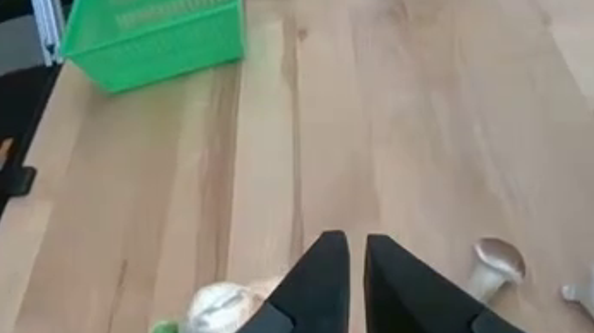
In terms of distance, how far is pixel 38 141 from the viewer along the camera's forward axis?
0.47 metres

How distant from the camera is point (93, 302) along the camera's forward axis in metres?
0.35

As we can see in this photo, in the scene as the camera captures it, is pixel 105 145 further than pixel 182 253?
Yes

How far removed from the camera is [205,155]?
40.4 cm

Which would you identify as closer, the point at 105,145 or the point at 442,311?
the point at 442,311

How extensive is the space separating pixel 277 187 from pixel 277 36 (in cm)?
16.7

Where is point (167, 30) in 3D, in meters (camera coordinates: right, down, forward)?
(-0.100, -0.106, 0.430)

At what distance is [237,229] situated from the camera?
1.157 feet

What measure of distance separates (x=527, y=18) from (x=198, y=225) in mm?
283

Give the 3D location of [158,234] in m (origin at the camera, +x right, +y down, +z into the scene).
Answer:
(-0.090, 0.044, 0.367)

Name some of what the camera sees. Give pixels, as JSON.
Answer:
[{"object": "green basket", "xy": [155, 14]}]

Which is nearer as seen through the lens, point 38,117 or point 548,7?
point 548,7

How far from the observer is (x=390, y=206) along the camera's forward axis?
333mm

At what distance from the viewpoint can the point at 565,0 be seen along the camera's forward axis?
0.41m

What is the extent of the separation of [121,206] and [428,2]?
0.950 feet

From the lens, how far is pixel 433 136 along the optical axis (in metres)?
0.36

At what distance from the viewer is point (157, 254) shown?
35.7cm

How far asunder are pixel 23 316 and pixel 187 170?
0.458ft
